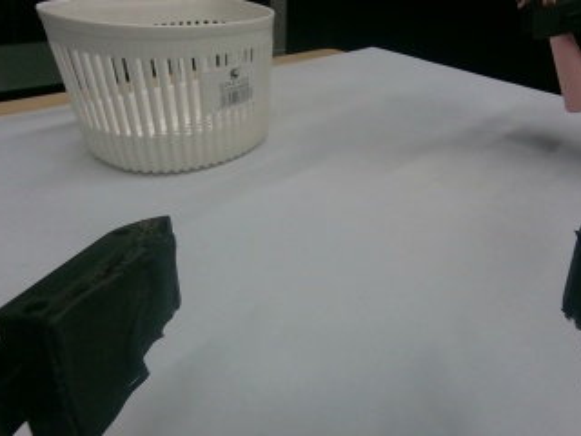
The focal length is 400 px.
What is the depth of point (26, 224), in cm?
23.0
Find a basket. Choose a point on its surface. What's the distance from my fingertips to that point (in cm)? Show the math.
Where the fingertips would meet: at (367, 244), depth ≈ 11.4 cm
Basket: at (162, 82), depth ≈ 24.6 cm
Forward = object depth − fingertip depth = 24.6 − 11.4 = 13.2 cm
Right of the fingertips ≈ -11.7 cm
Down from the fingertips ≈ -9.2 cm
Straight-line distance = √(forward² + right² + down²) = √(13.2² + (-11.7)² + (-9.2)²) = 19.9 cm
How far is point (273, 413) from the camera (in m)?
0.153
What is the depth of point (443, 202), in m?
0.294
